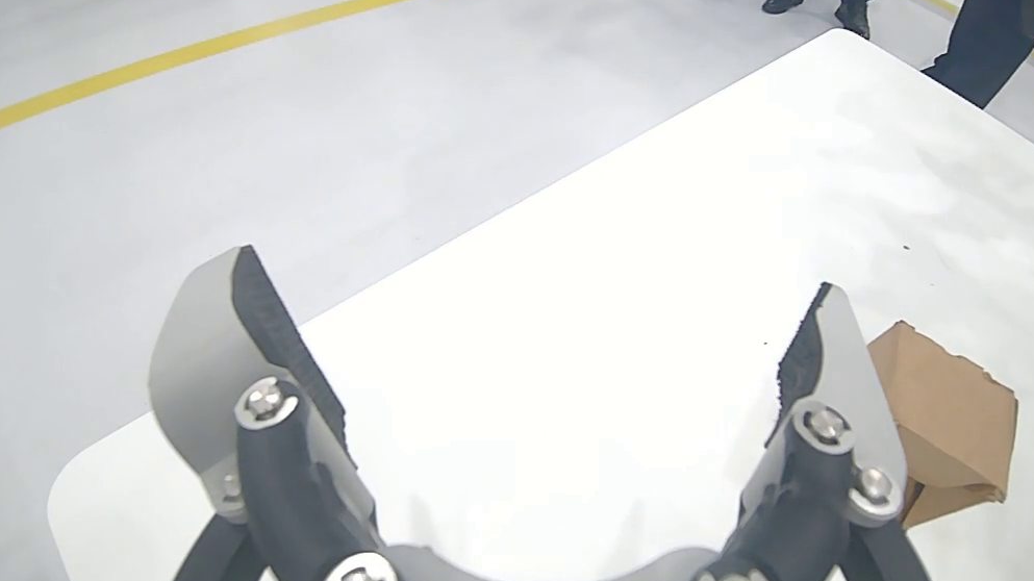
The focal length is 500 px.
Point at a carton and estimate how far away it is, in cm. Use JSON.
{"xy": [947, 422], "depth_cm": 26.7}
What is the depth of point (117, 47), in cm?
146.5
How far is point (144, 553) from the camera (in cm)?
24.0
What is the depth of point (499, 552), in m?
0.27
